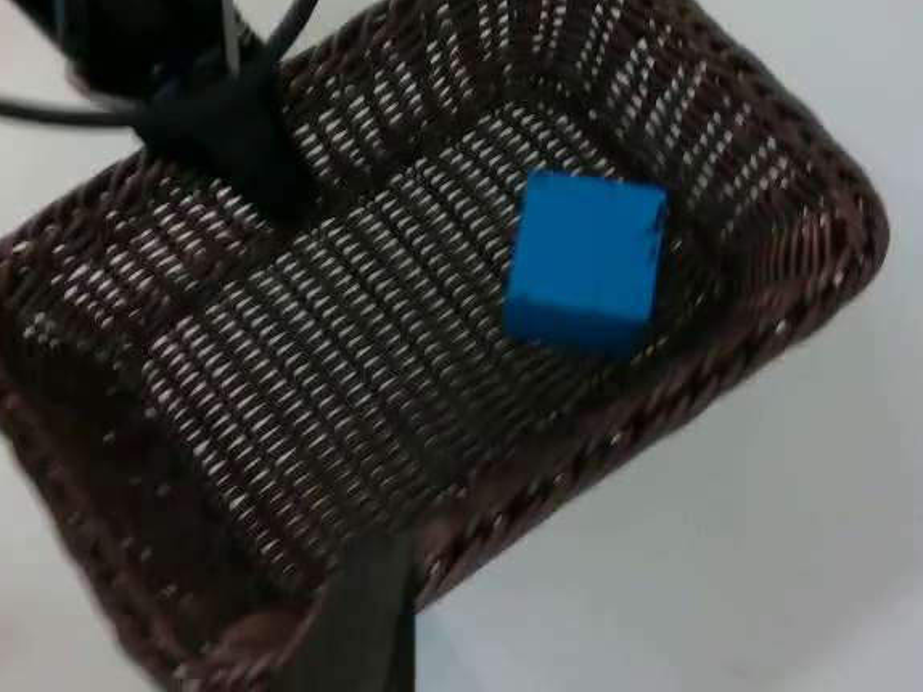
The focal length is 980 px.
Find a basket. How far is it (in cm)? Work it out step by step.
Pixel: (811, 161)
Opposite edges: (53, 518), (773, 76)
Size in the image = sqrt((773 - 53)^2 + (518 - 76)^2) = 845 px
True size ≈ 30.6 cm
Distance from the camera = focal length * true size / size in the image = 980 * 30.6 / 845 = 35.5 cm
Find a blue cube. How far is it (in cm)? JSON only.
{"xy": [586, 261], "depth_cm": 36.0}
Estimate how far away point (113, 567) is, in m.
0.325
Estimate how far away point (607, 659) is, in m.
0.445
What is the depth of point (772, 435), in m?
0.484
